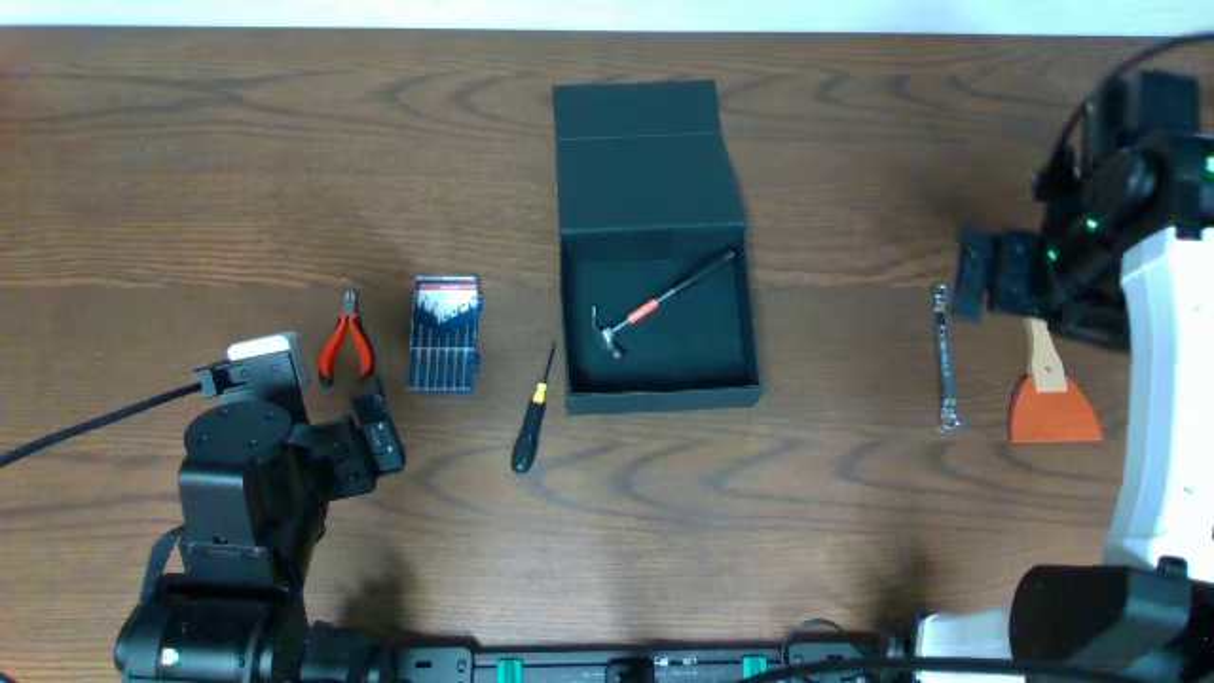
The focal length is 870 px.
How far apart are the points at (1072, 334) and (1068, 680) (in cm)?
27.3
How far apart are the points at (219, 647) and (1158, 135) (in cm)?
57.1
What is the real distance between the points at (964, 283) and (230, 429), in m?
0.52
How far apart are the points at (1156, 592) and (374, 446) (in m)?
0.49
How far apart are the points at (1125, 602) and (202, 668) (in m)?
0.46
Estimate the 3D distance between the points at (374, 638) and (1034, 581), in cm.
49.4
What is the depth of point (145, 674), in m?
0.45
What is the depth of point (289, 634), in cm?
49.0
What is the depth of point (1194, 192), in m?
0.45
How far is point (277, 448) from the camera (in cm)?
48.8
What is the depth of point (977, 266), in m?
0.65
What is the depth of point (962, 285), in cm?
65.1
